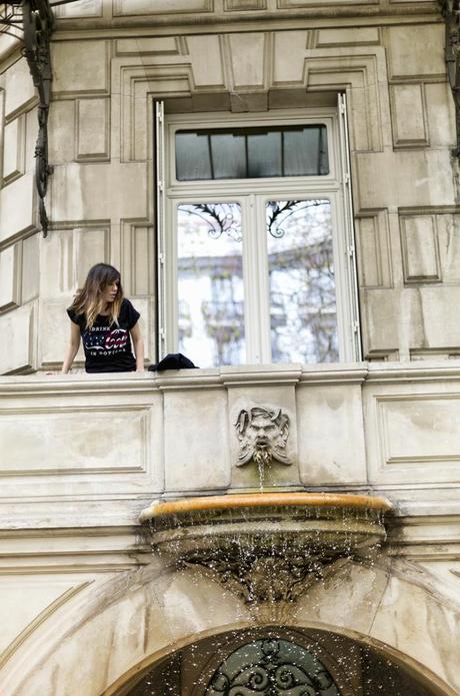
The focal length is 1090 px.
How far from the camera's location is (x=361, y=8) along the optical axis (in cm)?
1114

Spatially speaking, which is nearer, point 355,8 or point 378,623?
point 378,623

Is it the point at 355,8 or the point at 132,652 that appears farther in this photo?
the point at 355,8

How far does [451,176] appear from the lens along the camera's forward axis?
10.7 m

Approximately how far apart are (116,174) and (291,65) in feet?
6.97

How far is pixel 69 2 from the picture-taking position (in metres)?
10.9

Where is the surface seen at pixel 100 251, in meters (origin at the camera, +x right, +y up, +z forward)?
(-1.26, 0.95, 10.59)

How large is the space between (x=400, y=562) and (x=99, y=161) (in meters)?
5.42

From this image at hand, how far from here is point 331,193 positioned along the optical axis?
36.4ft

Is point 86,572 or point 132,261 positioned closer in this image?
point 86,572

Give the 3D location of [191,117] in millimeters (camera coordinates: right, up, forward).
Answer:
(-401, 2407, 11312)

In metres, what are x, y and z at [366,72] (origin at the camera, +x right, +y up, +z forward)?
(1.39, 2.81, 11.05)

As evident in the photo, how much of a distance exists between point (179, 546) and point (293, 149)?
5.40 meters

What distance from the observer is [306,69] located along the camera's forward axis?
36.3 feet

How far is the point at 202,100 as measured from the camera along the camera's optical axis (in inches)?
439

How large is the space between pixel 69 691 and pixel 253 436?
208 centimetres

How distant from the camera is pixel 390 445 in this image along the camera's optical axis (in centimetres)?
763

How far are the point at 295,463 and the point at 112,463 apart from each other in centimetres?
128

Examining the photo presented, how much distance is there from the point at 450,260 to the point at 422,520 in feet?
12.4

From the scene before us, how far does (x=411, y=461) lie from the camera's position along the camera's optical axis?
7.61 metres

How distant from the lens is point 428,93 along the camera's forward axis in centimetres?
1100
